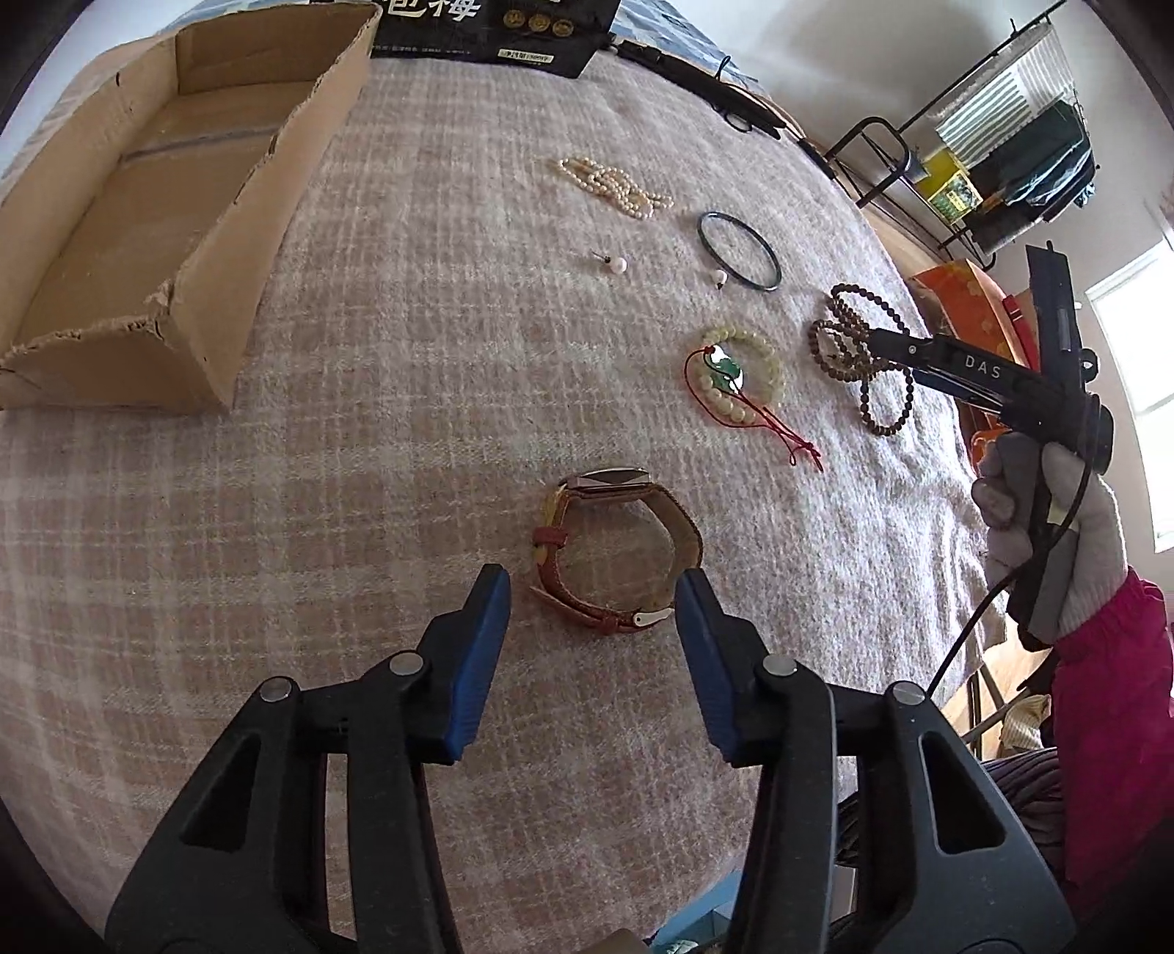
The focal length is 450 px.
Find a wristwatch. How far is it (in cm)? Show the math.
Position in the image: (621, 485)
Opposite edges: (574, 619), (652, 480)
Span in pixels = sqrt((652 - 574)^2 + (619 - 480)^2) = 159 px
Physical span: about 5.5 cm
Depth = focal length * physical span / span in pixels = 450 * 5.5 / 159 = 15.6 cm
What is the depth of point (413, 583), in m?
0.136
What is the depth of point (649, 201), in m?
0.243
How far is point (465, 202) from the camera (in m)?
0.189
